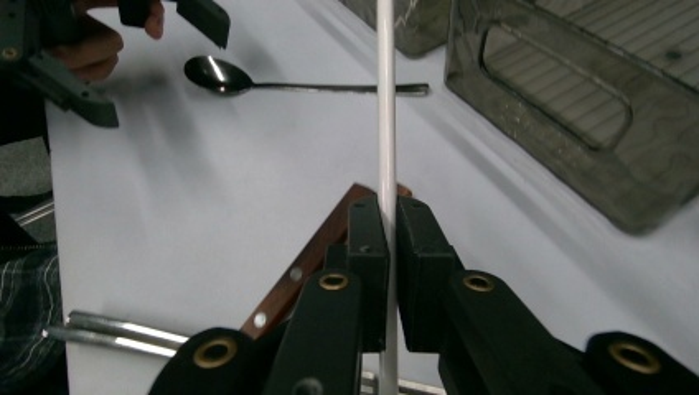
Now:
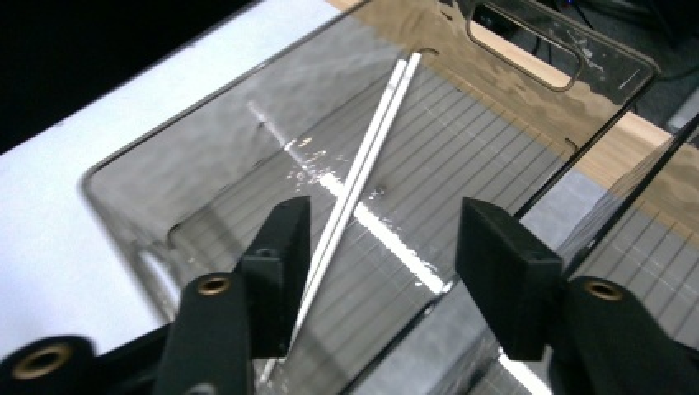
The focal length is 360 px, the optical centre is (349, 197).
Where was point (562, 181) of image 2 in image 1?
out of view
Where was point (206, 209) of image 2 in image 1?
out of view
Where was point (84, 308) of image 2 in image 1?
[268, 15]
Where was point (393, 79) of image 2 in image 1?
out of view
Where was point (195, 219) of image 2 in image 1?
out of view
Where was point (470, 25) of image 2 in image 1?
out of view
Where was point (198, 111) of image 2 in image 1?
out of view
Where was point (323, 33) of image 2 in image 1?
out of view
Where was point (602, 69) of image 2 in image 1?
out of view
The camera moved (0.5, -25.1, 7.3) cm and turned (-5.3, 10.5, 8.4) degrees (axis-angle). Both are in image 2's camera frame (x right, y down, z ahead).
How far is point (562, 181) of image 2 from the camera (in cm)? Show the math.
Match in image 1: out of view, so can't triangulate
Depth by eye ≈ 23.7 cm
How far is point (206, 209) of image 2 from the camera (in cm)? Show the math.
Match in image 1: out of view, so can't triangulate
Depth by eye ≈ 24.7 cm
